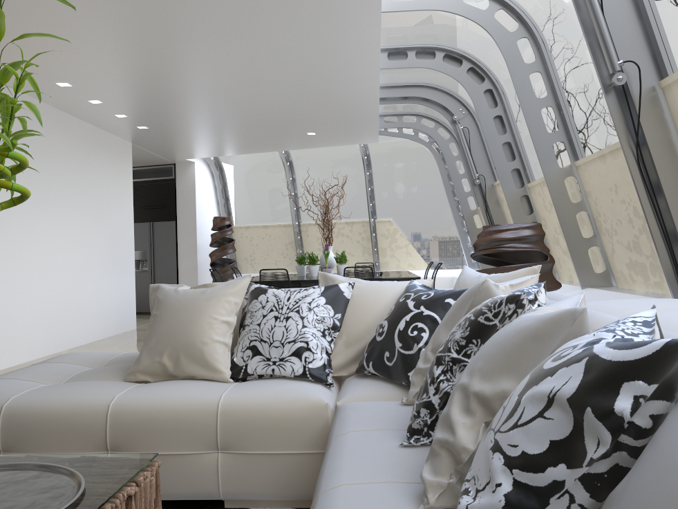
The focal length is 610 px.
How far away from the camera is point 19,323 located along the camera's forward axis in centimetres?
645

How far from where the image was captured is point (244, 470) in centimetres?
246

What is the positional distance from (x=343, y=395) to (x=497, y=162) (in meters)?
4.53

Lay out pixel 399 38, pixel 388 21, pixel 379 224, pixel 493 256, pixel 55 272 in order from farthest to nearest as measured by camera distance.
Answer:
pixel 379 224
pixel 55 272
pixel 399 38
pixel 388 21
pixel 493 256

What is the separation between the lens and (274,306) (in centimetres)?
292

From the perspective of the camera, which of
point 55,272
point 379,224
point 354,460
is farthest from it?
point 379,224

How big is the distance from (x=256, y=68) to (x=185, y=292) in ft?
11.7

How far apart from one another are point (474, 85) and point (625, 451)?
20.0ft

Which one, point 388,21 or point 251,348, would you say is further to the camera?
point 388,21

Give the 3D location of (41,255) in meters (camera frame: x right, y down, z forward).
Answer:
(-3.36, 0.01, 6.91)

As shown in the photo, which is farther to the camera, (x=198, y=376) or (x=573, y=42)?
(x=573, y=42)

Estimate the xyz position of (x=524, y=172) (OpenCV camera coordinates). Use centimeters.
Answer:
(195, -86, 646)

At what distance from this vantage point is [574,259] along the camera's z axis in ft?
16.1

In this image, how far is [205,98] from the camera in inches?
278

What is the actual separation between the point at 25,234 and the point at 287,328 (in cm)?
496

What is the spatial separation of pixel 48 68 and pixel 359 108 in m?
3.59

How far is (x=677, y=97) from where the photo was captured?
316cm

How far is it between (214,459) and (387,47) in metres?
5.13

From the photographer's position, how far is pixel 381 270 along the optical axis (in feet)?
39.4

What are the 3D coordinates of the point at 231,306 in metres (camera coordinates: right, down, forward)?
(-0.52, 0.25, 2.97)

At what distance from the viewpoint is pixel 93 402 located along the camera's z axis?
255 centimetres

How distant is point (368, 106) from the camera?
768 cm

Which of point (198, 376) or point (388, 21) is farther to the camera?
point (388, 21)
